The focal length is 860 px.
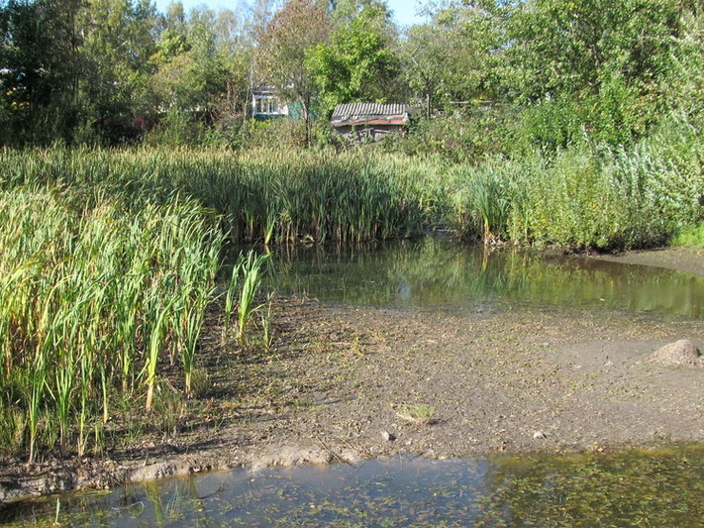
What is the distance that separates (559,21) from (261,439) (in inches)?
584

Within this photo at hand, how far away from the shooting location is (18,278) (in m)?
4.79

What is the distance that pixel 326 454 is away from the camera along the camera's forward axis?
478 centimetres

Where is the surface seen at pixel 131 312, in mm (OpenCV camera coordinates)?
(-1342, 294, 5121)

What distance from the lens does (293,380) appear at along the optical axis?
610 centimetres

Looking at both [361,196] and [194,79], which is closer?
[361,196]

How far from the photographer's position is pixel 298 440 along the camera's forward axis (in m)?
4.95

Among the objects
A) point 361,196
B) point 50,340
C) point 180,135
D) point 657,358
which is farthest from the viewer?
point 180,135

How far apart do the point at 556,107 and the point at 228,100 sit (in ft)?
62.7

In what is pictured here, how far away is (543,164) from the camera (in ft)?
50.3

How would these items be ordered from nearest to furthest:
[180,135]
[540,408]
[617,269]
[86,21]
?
1. [540,408]
2. [617,269]
3. [180,135]
4. [86,21]

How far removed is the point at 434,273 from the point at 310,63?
21.5 meters

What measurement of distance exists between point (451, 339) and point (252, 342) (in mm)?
1810

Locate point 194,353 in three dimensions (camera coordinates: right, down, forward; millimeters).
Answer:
(-1121, 633, 6011)

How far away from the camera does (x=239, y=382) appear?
236 inches

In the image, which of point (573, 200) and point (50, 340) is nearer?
point (50, 340)

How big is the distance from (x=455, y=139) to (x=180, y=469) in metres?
16.6

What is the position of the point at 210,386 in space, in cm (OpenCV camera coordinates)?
(-98, 85, 584)

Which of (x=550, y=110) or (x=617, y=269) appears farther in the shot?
(x=550, y=110)

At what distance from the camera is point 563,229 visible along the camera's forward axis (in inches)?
546

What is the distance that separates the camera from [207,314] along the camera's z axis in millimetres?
8137

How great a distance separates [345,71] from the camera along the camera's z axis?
1297 inches

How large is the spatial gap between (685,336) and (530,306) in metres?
1.79
